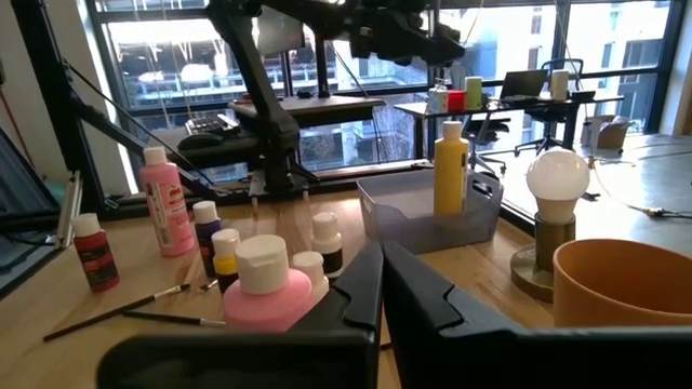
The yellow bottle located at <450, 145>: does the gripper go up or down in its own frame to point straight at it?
To aim directly at the yellow bottle located at <450, 145>, the end effector must shift, in its own frame, down.
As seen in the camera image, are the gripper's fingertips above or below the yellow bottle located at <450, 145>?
The gripper's fingertips appear below the yellow bottle located at <450, 145> in the camera image.
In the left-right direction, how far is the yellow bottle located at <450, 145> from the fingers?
Roughly 121 mm to the right.
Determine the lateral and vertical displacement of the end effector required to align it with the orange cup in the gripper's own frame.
Jog 179 mm to the right and 87 mm down.
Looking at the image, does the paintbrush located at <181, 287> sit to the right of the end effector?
No.
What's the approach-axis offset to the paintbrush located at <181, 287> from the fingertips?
282 mm from the fingertips.
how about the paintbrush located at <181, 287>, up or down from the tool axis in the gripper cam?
Down, in its own frame.
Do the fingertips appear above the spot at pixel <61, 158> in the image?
No.
